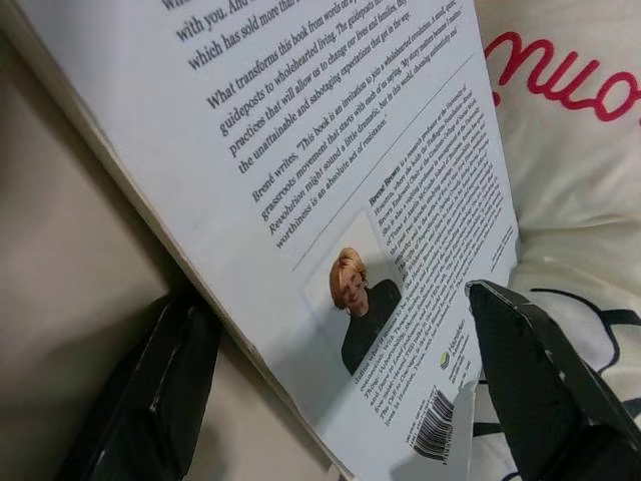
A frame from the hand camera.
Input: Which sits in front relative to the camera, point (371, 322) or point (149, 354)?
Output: Point (149, 354).
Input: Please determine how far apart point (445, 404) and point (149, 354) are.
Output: 131 millimetres.
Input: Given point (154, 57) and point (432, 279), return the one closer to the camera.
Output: Point (154, 57).
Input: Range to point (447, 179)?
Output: 156 millimetres.
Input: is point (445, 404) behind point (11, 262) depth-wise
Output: Yep.
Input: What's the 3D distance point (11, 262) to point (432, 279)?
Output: 125 millimetres.
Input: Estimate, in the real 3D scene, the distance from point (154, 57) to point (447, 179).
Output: 117 millimetres.
